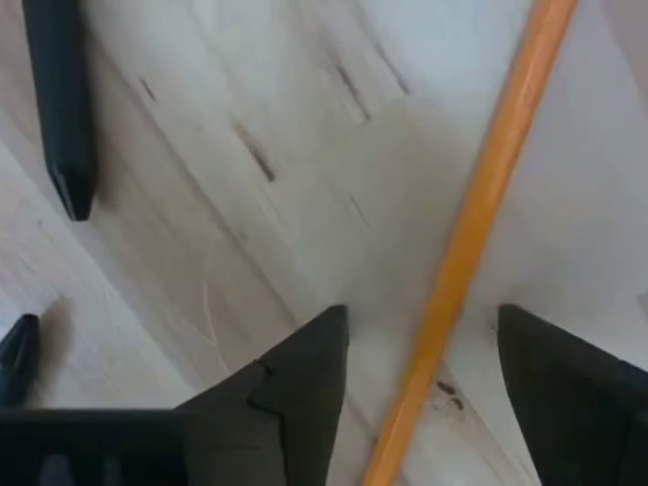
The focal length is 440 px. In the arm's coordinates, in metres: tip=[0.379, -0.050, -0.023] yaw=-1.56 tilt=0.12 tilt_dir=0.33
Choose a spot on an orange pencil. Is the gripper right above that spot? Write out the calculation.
Orange pencil: at (388, 447)
Where the gripper would land: (425, 321)
Gap right in the image ≈ -0.008 m
Gap up in the image ≈ -0.028 m
Image right, in the arm's axes = (cos(yaw), sin(yaw)) = (cos(-1.56), sin(-1.56)) = (0.011, -1.000)
Image up, in the arm's axes = (-sin(yaw), cos(yaw)) = (1.000, 0.011)
Move = gap right · image right + gap up · image up = -0.008 · (0.011, -1.000) + (-0.028) · (1.000, 0.011) = (-0.028, 0.008) m
New position = tip + move = (0.379, -0.050) + (-0.028, 0.008) = (0.351, -0.042) m
Distance to move = √((-0.028)² + 0.008²) = 0.029 m
Lined up (within 0.02 m)? 0.029 ≥ 0.02, so no
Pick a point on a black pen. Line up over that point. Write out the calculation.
Black pen: at (64, 35)
Where the gripper would land: (425, 321)
Gap right in the image ≈ -0.071 m
Gap up in the image ≈ 0.063 m
Image right, in the arm's axes = (cos(yaw), sin(yaw)) = (cos(-1.56), sin(-1.56)) = (0.011, -1.000)
Image up, in the arm's axes = (-sin(yaw), cos(yaw)) = (1.000, 0.011)
Move = gap right · image right + gap up · image up = -0.071 · (0.011, -1.000) + 0.063 · (1.000, 0.011) = (0.062, 0.072) m
New position = tip + move = (0.379, -0.050) + (0.062, 0.072) = (0.441, 0.022) m
Distance to move = √(0.062² + 0.072²) = 0.095 m
Lined up already (within 0.02 m)? 0.095 ≥ 0.02, so no
